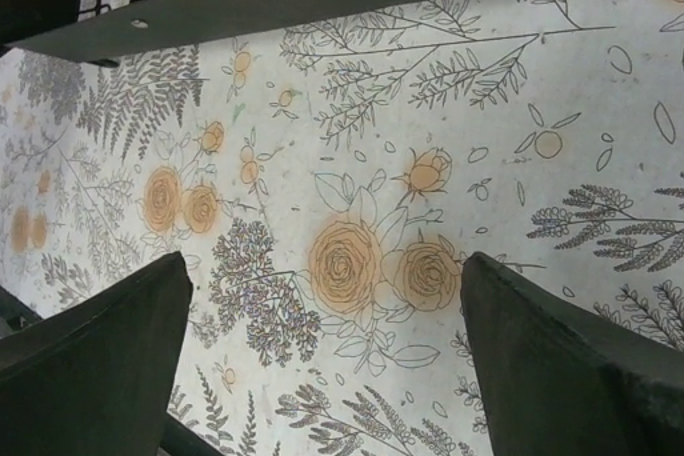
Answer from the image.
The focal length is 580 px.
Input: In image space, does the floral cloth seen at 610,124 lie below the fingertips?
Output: no
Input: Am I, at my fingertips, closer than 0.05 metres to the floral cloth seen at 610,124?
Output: no
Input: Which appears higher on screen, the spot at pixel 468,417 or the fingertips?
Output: the fingertips
